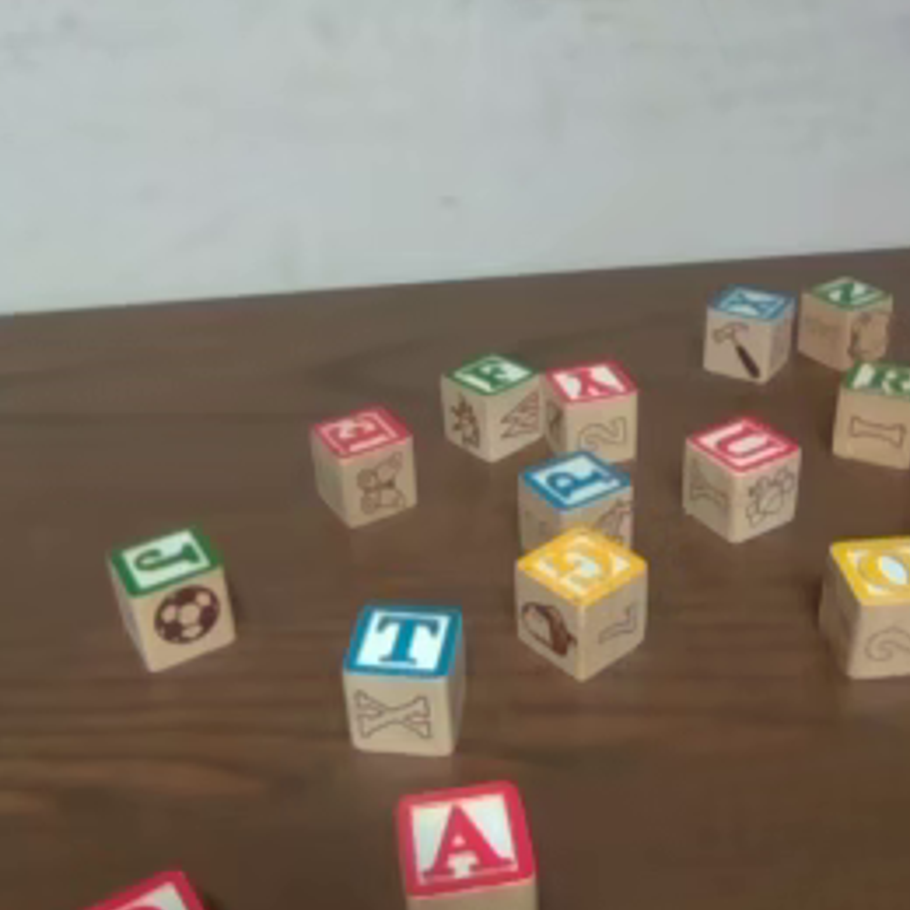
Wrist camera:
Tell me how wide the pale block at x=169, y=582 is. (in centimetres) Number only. 3.2
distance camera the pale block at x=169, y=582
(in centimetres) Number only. 35.1
